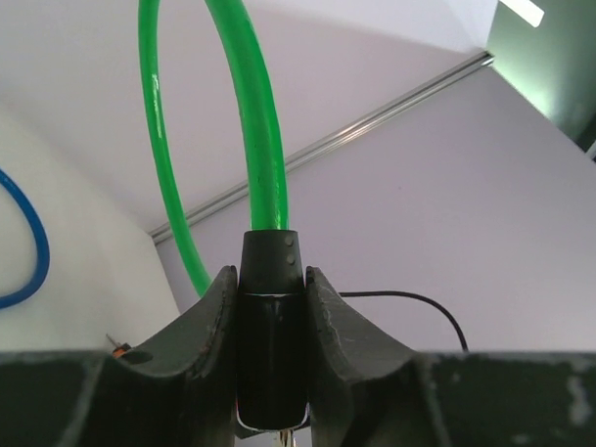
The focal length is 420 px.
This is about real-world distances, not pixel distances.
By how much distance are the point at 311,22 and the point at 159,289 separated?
0.579 m

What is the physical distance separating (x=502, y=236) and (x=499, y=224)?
27 mm

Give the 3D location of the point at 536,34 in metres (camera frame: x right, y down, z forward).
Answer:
(0.942, -0.747, 1.698)

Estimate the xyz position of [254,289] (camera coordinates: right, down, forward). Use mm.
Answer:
(-12, 19, 119)

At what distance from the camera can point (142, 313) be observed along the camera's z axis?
27.09 inches

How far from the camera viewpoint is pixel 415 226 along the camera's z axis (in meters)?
0.923

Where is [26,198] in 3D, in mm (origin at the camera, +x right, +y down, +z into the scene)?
(-338, -32, 506)

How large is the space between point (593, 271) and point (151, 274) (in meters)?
0.865

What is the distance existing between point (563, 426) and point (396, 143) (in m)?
1.028

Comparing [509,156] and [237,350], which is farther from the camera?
[509,156]

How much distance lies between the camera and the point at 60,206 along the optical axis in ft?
1.986

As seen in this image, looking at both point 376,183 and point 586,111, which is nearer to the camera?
point 376,183

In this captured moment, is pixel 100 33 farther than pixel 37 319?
Yes

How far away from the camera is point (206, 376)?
0.071 m

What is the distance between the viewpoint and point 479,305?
2.740ft

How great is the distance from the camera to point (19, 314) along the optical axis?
0.402 metres

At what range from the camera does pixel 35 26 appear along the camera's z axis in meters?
0.523

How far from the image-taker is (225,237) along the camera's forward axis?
98.5 cm

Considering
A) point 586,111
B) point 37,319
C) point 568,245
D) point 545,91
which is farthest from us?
point 586,111

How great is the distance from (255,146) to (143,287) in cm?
70.2

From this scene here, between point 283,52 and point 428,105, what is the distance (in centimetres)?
44.9

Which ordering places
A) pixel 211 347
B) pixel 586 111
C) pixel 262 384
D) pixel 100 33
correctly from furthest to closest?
pixel 586 111 → pixel 100 33 → pixel 262 384 → pixel 211 347

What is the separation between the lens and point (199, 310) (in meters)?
0.101
